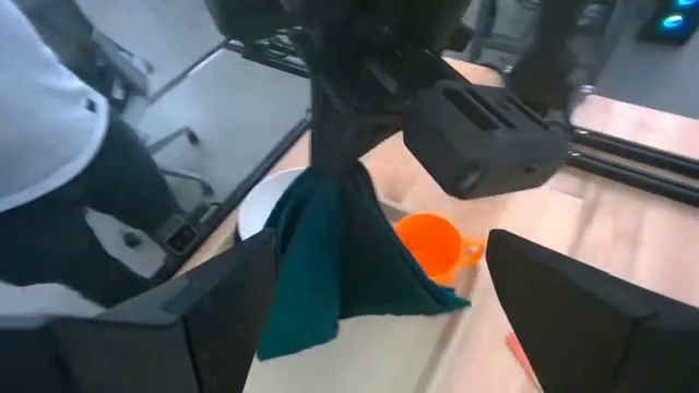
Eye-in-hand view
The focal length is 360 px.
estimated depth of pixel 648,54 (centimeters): 207.8
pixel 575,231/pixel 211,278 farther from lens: pixel 575,231
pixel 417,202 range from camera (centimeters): 57.4
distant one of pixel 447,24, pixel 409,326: pixel 409,326
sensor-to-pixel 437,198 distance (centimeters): 57.5
